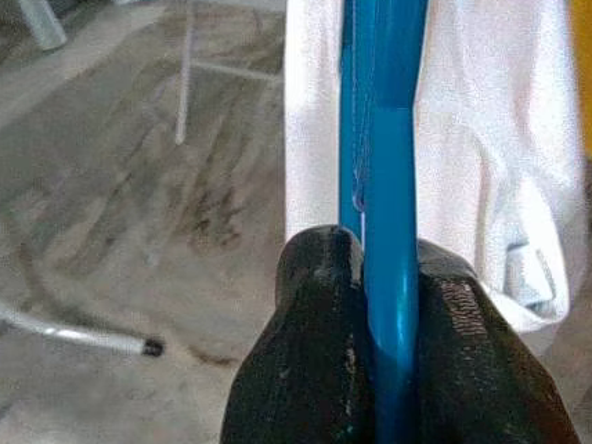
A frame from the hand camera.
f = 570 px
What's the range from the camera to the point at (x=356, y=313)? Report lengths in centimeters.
6.9 cm
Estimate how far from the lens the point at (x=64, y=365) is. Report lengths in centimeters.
89.5 cm
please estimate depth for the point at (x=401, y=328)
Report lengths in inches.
2.6 in
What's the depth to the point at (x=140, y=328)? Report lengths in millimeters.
921 mm
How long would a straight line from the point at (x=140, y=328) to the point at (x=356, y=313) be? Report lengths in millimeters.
904 mm
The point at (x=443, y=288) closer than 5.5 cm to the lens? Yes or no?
No
